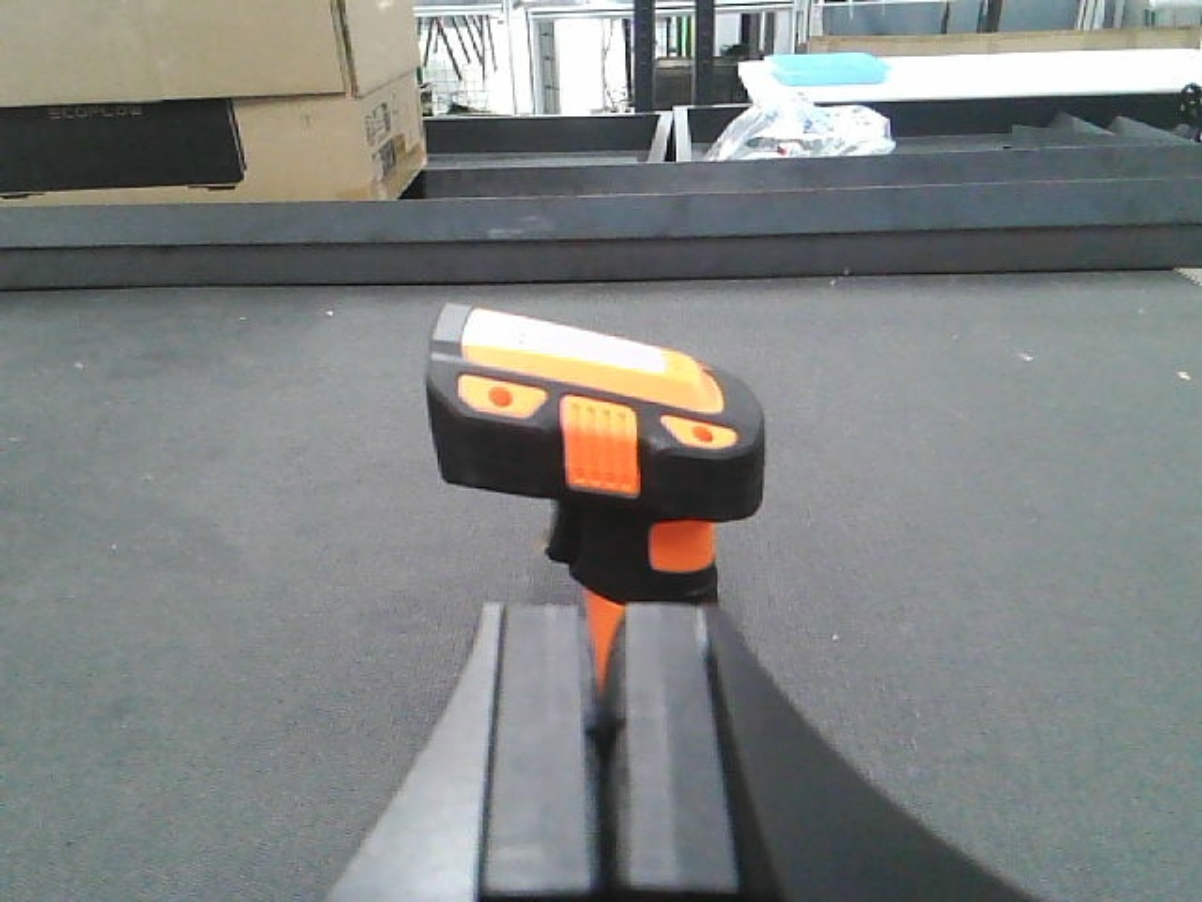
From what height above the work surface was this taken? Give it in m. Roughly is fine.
The camera is at 0.29 meters.
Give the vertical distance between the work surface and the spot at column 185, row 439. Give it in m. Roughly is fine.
It's 0.00 meters up.
